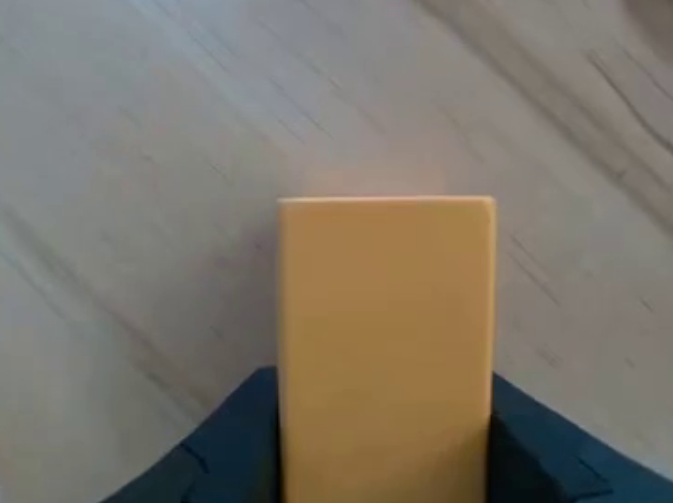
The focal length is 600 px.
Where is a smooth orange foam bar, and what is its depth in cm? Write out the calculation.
Pixel: (386, 273)
Endpoints: (282, 403), (488, 406)
Span in pixels = sqrt((488 - 282)^2 + (406 - 403)^2) = 206 px
Physical span ≈ 2.9 cm
Depth = focal length * physical span / span in pixels = 600 * 2.9 / 206 = 8.4 cm
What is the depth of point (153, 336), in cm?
11.2
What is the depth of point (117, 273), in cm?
11.1
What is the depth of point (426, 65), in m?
0.10
